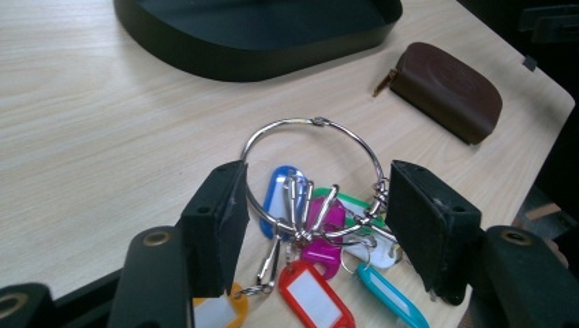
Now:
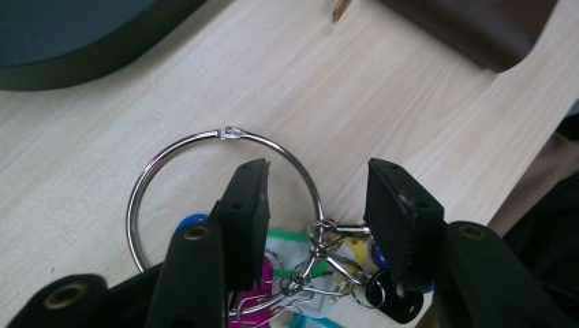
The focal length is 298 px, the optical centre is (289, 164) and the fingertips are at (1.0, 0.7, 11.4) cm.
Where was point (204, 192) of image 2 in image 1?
[293, 157]
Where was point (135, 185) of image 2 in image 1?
[251, 139]
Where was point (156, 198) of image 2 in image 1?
[261, 152]
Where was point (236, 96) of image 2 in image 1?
[319, 113]
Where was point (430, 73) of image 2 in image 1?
[434, 137]
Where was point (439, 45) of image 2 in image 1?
[437, 125]
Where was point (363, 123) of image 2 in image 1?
[397, 151]
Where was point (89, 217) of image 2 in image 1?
[216, 148]
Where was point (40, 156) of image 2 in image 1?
[195, 107]
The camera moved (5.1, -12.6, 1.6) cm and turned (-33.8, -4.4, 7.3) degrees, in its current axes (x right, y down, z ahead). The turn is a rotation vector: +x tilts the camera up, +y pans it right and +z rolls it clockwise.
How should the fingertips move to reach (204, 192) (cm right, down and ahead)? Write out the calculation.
In image 1: (293, 157)
Lens distortion: small
Without the rotation = (293, 157) rotated by (33.8, 4.4, -7.3) degrees = (306, -48)
Parallax in y = -48 - 192 = -240 px
Pixels from centre = -48 - 164 = -212 px
Depth = (focal length * move down - pixels from centre * move ahead) / parallax = (298 * (-12.6) - (-212) * 1.6) / (-240) = (-3754.8 - (-339.2)) / (-240) = -3415.6 / (-240) = 14.2 cm
Right of the camera = (x - centre x) * depth / focal length = (204 - 289) * 14.2 / 298 = -4.1 cm
Down from the camera = (y - centre y) * depth / focal length = (192 - 164) * 14.2 / 298 = 1.3 cm
Offset = (right, down, depth) - fingertips = (-4.1, 1.3, 14.2) - (1.0, 0.7, 11.4) = (-5.1, 0.6, 2.8) cm
Would closing now pinch that exact spot? no
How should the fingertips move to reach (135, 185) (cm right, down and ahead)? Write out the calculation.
In image 1: (251, 139)
Lens distortion: small
Without the rotation = (251, 139) rotated by (33.8, 4.4, -7.3) degrees = (251, -66)
Parallax in y = -66 - 185 = -251 px
Pixels from centre = -66 - 164 = -230 px
Depth = (focal length * move down - pixels from centre * move ahead) / parallax = (298 * (-12.6) - (-230) * 1.6) / (-251) = (-3754.8 - (-368)) / (-251) = -3386.8 / (-251) = 13.5 cm
Right of the camera = (x - centre x) * depth / focal length = (135 - 289) * 13.5 / 298 = -7.0 cm
Down from the camera = (y - centre y) * depth / focal length = (185 - 164) * 13.5 / 298 = 1.0 cm
Offset = (right, down, depth) - fingertips = (-7.0, 1.0, 13.5) - (1.0, 0.7, 11.4) = (-8.0, 0.3, 2.1) cm
Would closing now pinch that exact spot? no
